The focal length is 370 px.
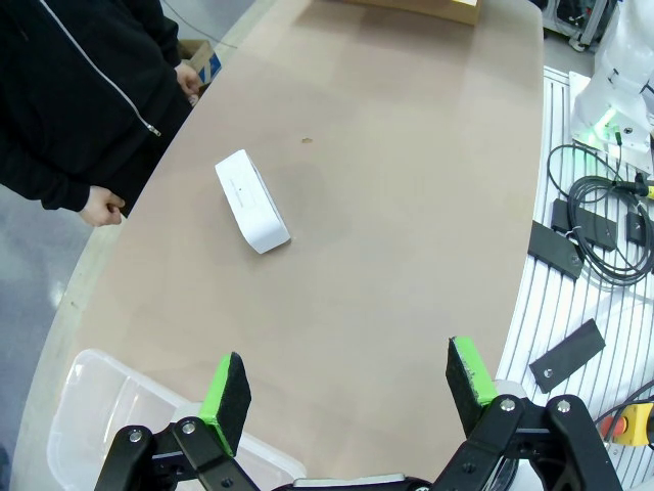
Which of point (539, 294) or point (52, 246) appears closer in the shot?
point (539, 294)

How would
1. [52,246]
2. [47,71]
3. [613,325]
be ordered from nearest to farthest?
[47,71] → [613,325] → [52,246]

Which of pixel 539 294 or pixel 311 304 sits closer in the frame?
pixel 311 304

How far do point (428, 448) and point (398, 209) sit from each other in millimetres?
315

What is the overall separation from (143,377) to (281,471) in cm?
20.4

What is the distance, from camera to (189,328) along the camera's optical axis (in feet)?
1.578

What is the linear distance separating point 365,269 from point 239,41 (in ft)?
7.147

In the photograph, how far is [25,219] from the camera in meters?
1.705

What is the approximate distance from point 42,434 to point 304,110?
1.985 m

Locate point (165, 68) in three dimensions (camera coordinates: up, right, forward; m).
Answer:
(0.375, -0.331, 0.647)

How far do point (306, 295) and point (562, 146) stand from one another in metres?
0.625

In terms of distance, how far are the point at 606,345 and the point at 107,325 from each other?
2.779ft

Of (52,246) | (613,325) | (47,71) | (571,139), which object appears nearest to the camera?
(47,71)

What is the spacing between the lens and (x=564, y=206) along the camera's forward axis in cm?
60.2

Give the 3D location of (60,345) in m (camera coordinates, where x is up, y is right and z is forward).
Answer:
(-0.474, -1.335, 1.481)

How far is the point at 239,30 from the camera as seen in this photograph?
2.111 meters

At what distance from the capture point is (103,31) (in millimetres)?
476

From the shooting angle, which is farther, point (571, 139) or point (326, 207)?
point (571, 139)

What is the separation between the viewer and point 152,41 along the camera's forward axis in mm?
593

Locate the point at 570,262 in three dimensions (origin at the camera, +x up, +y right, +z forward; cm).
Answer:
(-2.1, 43.7, 56.3)

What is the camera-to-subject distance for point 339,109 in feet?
1.873

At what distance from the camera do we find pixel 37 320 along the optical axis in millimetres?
1509

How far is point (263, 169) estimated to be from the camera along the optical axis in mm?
551
